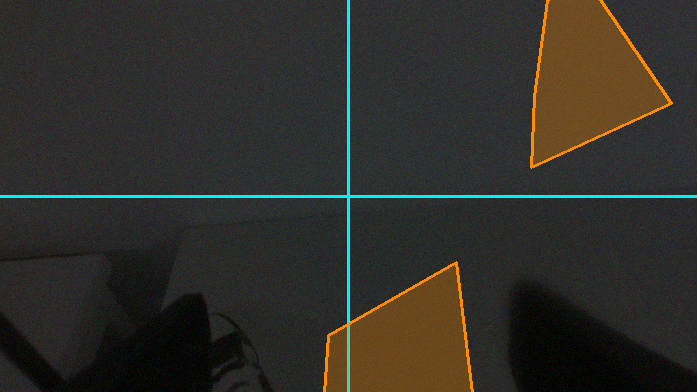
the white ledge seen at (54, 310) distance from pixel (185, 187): 19.3 centimetres
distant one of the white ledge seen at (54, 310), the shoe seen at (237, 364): The white ledge
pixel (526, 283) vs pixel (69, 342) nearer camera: Pixel (526, 283)
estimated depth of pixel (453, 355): 46.6 centimetres
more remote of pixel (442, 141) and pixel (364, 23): Pixel (442, 141)
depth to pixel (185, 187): 59.0 centimetres
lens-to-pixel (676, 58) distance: 49.6 centimetres
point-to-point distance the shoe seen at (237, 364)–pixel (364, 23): 32.2 centimetres
